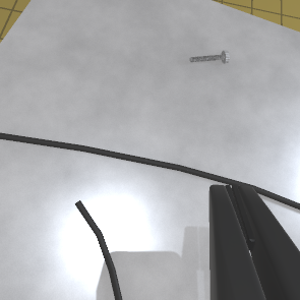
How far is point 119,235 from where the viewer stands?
0.284 metres

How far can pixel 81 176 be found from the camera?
11.61 inches

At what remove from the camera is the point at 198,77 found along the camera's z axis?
1.107 feet

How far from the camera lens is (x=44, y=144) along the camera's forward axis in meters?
0.295

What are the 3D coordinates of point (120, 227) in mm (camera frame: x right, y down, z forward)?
(-25, 65, 286)

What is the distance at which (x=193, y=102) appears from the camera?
328 millimetres

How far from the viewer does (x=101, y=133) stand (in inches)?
12.13

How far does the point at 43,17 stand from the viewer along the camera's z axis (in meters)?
0.340

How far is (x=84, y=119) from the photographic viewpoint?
311 millimetres

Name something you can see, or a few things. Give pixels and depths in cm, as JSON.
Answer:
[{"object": "bolt", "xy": [214, 57], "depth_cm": 33.6}]
